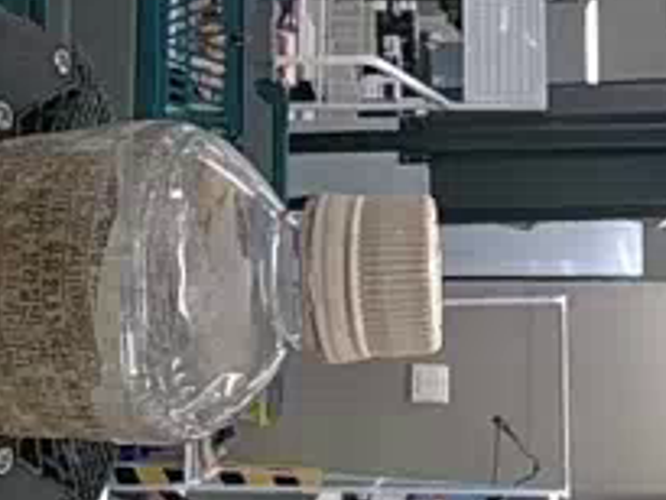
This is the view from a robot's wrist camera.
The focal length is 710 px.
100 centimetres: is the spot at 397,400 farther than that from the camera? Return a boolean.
true
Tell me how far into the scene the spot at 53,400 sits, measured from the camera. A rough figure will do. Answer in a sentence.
The spot at 53,400 has a depth from the camera of 12 centimetres.
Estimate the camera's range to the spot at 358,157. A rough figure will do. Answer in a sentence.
The camera is separated from the spot at 358,157 by 216 centimetres.
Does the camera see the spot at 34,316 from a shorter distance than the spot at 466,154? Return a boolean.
true
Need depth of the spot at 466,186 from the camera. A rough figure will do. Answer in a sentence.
The estimated depth of the spot at 466,186 from the camera is 169 centimetres.
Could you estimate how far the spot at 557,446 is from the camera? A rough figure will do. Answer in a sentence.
In camera coordinates, the spot at 557,446 has a depth of 223 centimetres.
